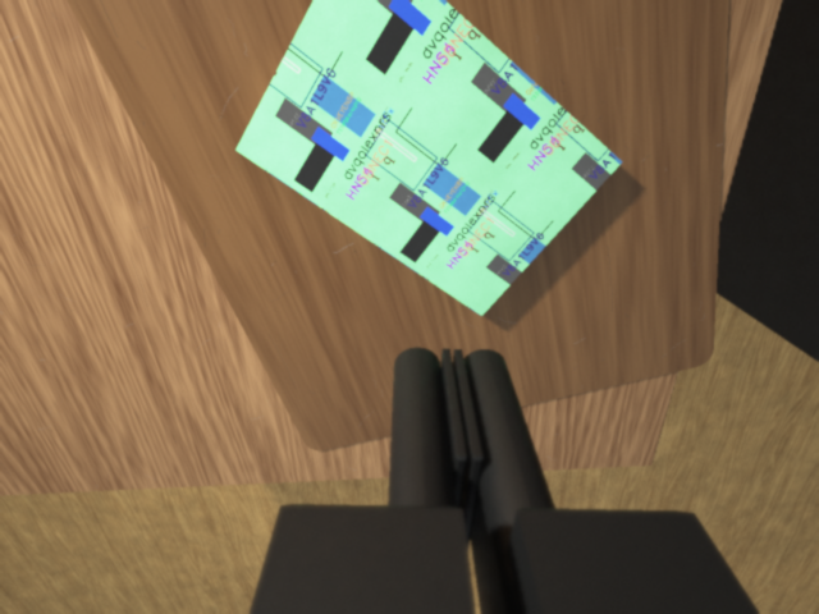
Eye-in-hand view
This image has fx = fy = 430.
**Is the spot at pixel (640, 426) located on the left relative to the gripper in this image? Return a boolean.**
false

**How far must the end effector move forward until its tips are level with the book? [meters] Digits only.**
0.216

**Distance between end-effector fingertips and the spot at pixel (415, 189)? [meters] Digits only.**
0.215

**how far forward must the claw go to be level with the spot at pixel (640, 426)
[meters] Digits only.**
0.229

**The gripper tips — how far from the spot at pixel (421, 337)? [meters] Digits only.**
0.264

